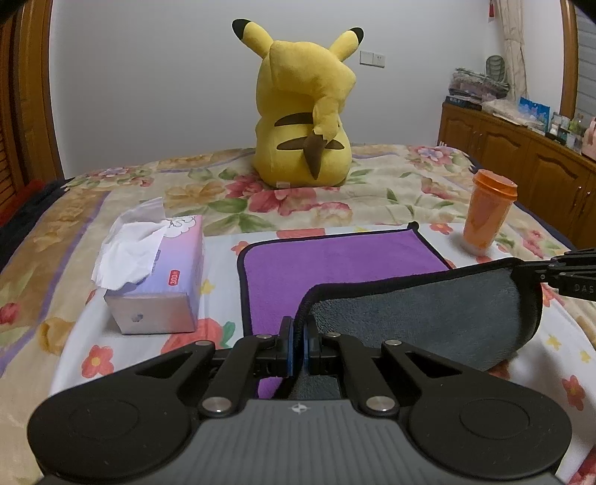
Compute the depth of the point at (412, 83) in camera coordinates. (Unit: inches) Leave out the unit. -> 57.2
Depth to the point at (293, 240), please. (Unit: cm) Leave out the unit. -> 40.6
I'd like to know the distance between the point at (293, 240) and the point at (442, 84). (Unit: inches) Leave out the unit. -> 74.3
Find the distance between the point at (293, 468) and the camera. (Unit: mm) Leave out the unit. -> 40
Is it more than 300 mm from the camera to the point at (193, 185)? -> yep
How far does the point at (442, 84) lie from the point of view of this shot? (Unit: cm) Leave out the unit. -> 147.1
